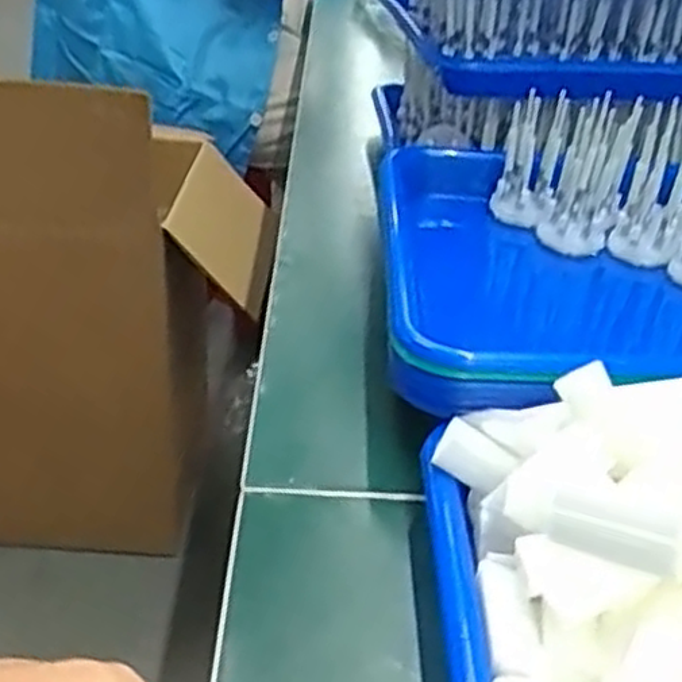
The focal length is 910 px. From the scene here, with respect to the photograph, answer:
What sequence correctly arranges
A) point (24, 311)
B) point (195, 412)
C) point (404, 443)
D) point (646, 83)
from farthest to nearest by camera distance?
point (195, 412) > point (24, 311) > point (646, 83) > point (404, 443)

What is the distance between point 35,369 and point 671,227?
832 millimetres

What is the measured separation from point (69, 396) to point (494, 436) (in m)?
0.880

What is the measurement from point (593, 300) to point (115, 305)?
69.2 centimetres

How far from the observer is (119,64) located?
61.46 inches

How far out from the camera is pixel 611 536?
0.264 m

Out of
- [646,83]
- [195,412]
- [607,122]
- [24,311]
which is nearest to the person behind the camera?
[607,122]

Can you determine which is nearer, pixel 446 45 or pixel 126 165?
pixel 446 45

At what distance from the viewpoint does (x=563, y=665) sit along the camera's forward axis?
0.891ft

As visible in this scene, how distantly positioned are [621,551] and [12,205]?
0.951 m

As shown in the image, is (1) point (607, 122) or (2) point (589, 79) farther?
(2) point (589, 79)

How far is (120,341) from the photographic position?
3.654 feet

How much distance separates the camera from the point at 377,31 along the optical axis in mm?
1121

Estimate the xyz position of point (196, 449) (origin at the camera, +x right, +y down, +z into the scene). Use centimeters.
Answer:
(-23.8, 17.9, 149.1)

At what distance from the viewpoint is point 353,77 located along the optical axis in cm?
122.9

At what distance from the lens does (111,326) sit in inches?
43.56

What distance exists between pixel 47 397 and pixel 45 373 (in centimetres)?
3.1

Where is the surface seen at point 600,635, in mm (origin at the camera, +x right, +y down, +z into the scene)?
(79, 90, 271)

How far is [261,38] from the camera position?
1.569m

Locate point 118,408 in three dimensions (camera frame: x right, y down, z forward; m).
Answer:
(-0.278, 0.085, 1.134)

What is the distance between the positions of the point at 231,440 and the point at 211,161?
1.497 feet

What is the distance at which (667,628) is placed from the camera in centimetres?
26.2
